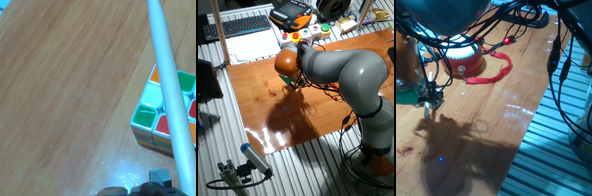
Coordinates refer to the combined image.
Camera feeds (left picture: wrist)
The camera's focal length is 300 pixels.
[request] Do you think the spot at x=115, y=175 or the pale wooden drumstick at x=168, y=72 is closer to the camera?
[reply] That would be the pale wooden drumstick at x=168, y=72.
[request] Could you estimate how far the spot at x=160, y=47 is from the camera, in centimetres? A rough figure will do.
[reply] 23 centimetres.
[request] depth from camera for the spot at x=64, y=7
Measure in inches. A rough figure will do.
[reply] Estimated at 14 inches.
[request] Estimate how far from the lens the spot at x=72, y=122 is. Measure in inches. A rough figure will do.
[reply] Roughly 12 inches from the viewpoint.
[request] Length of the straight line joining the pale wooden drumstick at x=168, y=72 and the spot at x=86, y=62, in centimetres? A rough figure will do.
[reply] Looks like 12 centimetres.
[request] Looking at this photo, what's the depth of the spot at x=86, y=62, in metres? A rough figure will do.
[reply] Roughly 0.32 metres from the viewpoint.
